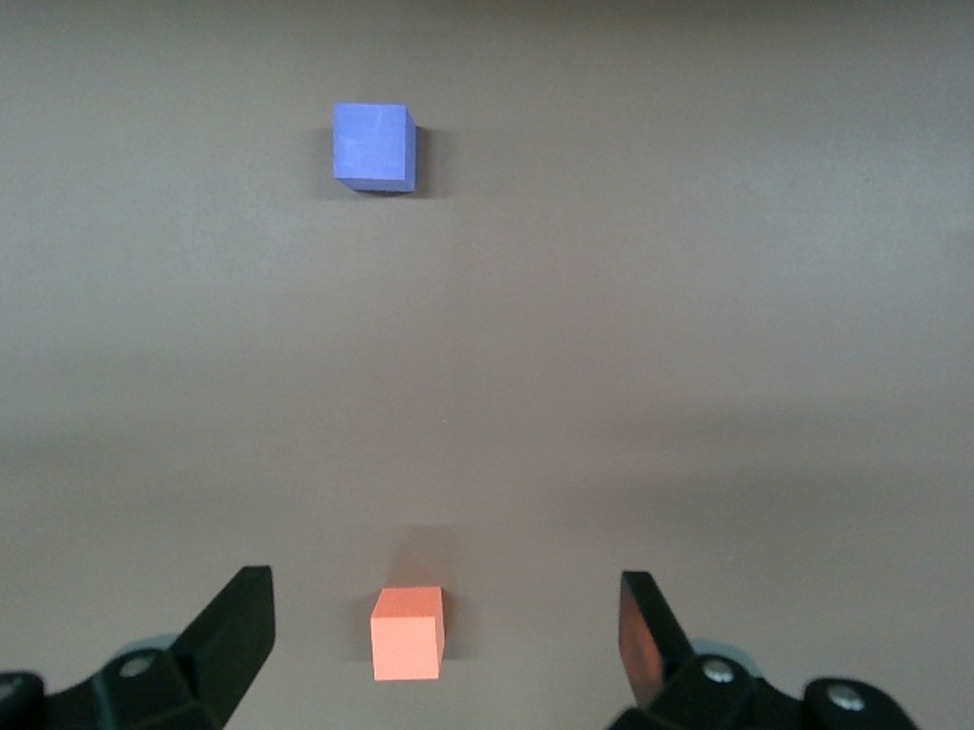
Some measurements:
Q1. Tell me whether the orange block at x=407, y=615 is left or right of the end effector.
[A] right
[B] left
A1. [B] left

Q2. How far must I translate sideways so my jaws align with the blue block at x=373, y=133?
[A] 8.1 cm to the left
[B] 8.1 cm to the right
A2. [A] 8.1 cm to the left

Q3. Along the approach axis, how far is the blue block at x=373, y=133 ahead of the jaws?
[A] 33.8 cm
[B] 23.5 cm
A3. [A] 33.8 cm

Q4. Compute the depth of the orange block at x=407, y=615 in camera coordinates.
[A] 28.7 cm
[B] 103.8 cm
[C] 54.6 cm
A4. [C] 54.6 cm

Q5. vertical offset, wrist-cam image, gripper line to the orange block at x=407, y=615
[A] 21.4 cm up
[B] 21.4 cm down
A5. [B] 21.4 cm down

